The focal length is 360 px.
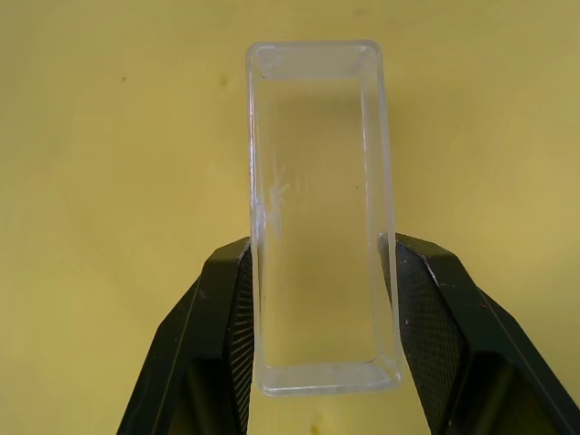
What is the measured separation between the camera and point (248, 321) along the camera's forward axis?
0.075 metres

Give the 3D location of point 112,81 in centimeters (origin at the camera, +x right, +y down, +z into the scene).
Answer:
(-6.1, -4.6, 12.1)

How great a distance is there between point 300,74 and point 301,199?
0.038m

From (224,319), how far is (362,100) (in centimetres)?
7.5

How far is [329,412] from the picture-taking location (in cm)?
9.9

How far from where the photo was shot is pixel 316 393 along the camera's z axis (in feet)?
0.292

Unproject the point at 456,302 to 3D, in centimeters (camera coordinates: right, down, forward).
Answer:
(3.0, 1.5, 6.4)

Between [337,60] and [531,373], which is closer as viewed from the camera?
[531,373]

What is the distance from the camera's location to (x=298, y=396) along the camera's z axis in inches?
3.53

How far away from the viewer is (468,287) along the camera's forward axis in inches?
2.64

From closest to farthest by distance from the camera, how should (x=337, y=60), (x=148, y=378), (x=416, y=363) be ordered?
(x=148, y=378), (x=416, y=363), (x=337, y=60)

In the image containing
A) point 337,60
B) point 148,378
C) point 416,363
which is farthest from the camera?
point 337,60

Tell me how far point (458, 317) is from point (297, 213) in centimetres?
5.2

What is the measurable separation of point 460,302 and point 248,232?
6.0 cm

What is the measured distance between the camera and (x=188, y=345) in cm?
6.0

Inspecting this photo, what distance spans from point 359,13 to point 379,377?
0.111 metres

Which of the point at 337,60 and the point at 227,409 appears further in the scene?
the point at 337,60

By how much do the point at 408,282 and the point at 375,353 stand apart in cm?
2.6

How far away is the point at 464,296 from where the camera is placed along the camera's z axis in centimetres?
6.5

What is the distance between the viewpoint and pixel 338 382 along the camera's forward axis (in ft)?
0.295

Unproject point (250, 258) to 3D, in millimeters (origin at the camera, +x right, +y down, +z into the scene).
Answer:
(-9, 9, 84)

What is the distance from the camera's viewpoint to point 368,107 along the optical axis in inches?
4.09
